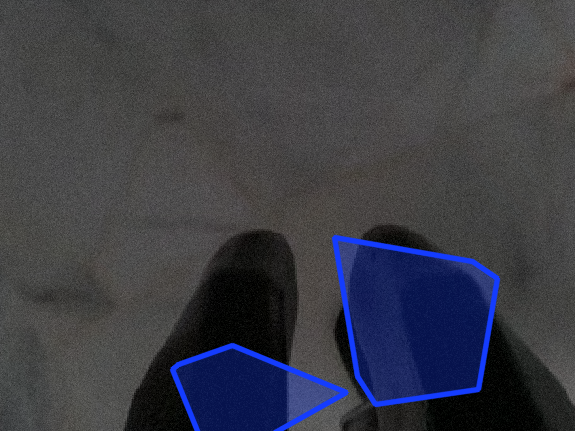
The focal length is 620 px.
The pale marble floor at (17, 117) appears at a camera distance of 77.1 cm.
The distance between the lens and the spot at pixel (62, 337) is 73.1 cm.
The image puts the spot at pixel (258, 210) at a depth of 70.3 cm.
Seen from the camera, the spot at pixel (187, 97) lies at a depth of 72.3 cm.
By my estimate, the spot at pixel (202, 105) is 72.0 cm from the camera.
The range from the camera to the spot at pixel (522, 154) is 66.1 cm.
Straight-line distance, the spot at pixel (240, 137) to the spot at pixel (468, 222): 27.1 cm.
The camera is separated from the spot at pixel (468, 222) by 66.5 cm.
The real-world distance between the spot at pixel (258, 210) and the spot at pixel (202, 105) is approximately 14.1 cm.
